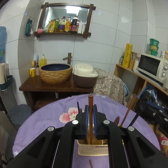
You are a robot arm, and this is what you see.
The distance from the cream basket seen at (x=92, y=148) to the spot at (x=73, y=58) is 1058 mm.
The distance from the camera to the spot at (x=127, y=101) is 1087 mm.
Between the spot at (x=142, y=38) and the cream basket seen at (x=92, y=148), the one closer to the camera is the cream basket seen at (x=92, y=148).
